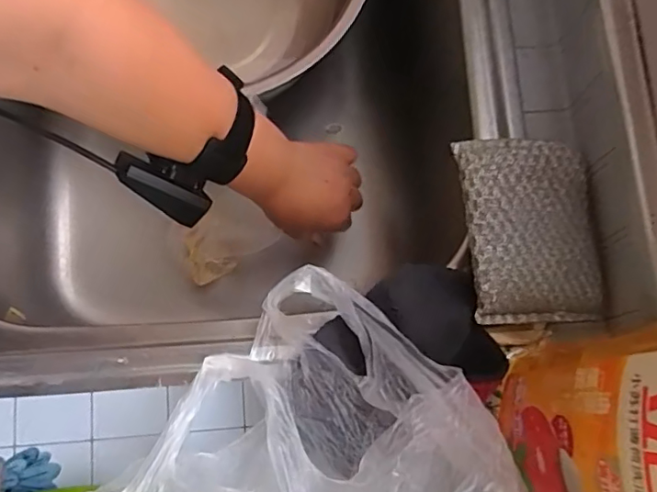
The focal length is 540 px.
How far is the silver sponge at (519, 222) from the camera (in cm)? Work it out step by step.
Opposite edges: (515, 138), (543, 324)
True size: about 12.2 cm
Apparent size = sqrt((543 - 515)^2 + (324 - 138)^2) = 188 px
Distance = focal length * true size / apparent size = 540 * 12.2 / 188 = 35.0 cm
